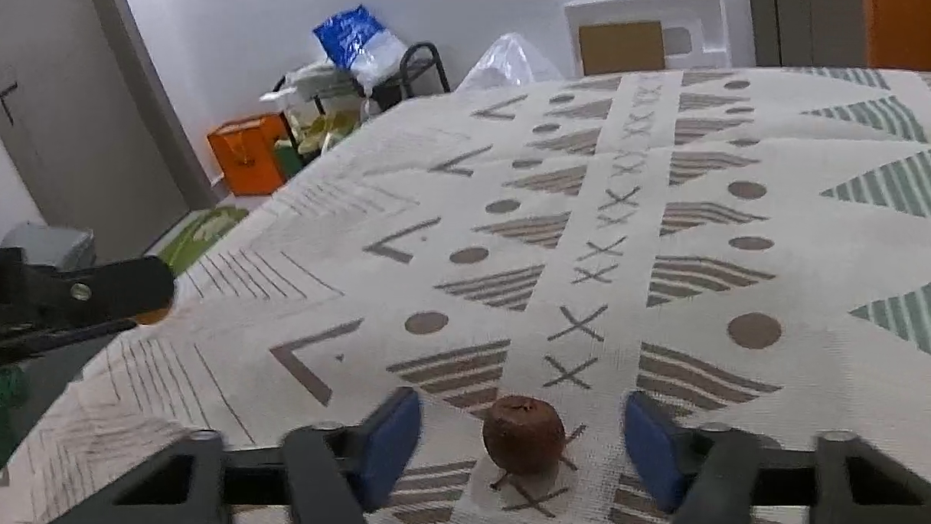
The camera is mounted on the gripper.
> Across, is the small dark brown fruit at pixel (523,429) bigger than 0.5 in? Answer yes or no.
yes
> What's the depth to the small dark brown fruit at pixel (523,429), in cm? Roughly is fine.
Approximately 16 cm.
